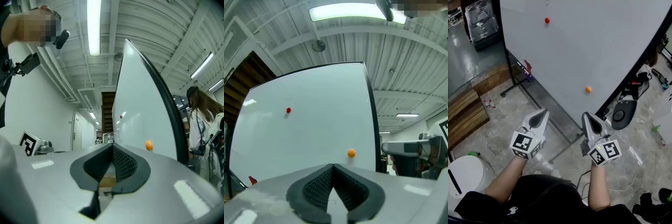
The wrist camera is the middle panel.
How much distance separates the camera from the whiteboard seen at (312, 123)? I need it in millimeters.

Depth: 361 millimeters.

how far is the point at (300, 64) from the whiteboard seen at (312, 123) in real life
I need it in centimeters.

Just about 180.1 centimeters.

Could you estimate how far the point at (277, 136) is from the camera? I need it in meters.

0.345 meters, roughly.

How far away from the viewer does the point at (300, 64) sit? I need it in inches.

Estimated at 62.8 inches.

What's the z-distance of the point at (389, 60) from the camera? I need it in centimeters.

142.9 centimeters or so.

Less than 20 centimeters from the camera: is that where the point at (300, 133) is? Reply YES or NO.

NO.

